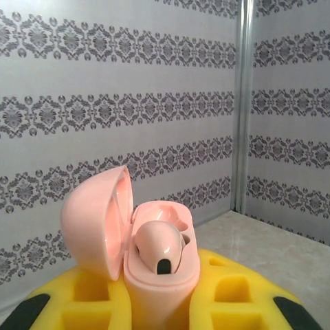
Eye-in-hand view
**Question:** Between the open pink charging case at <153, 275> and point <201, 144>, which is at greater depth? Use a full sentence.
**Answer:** Between the open pink charging case at <153, 275> and point <201, 144>, the greater distance from the camera belongs to point <201, 144>.

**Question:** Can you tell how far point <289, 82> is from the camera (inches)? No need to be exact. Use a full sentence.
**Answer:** Point <289, 82> sits 29 inches from the camera.

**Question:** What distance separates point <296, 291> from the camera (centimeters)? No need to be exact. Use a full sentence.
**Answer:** The estimated depth of point <296, 291> from the camera is 51 centimeters.

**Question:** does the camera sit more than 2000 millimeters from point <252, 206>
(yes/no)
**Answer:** no

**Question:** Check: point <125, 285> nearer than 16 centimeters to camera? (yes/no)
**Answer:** yes

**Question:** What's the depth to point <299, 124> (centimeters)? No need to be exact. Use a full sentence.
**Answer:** Point <299, 124> sits 73 centimeters from the camera.

